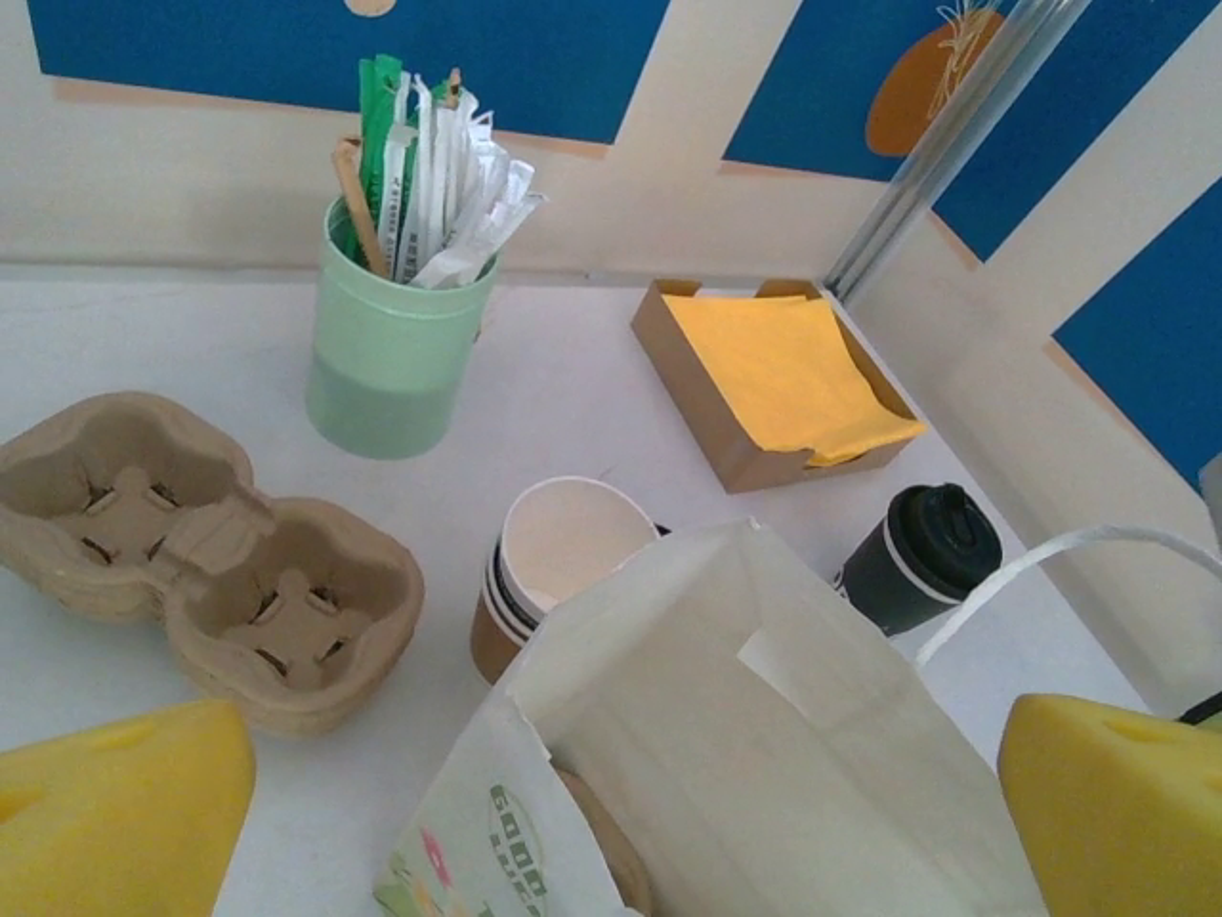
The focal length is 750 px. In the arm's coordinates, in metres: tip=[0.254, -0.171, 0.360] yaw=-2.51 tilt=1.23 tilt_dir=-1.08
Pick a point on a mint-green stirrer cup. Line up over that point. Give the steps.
Mint-green stirrer cup: at (392, 344)
Going straight down, the gripper lands: below the picture
Gap right in the picture ~ -0.056 m
Gap up in the picture ~ 0.318 m
Picture right, in the arm's axes = (cos(yaw), sin(yaw)) = (cos(-2.51), sin(-2.51)) = (-0.807, -0.590)
Picture up, in the arm's axes = (-sin(yaw), cos(yaw)) = (0.590, -0.807)
Move = gap right * picture right + gap up * picture up = -0.056 * (-0.807, -0.590) + 0.318 * (0.590, -0.807) = (0.233, -0.224) m
Goal = tip + move = (0.254, -0.171) + (0.233, -0.224) = (0.487, -0.395) m
Distance to move = sqrt(0.233**2 + (-0.224)**2) = 0.323 m
Lined up before the move (within 0.02 m)? 0.323 >= 0.02, so no
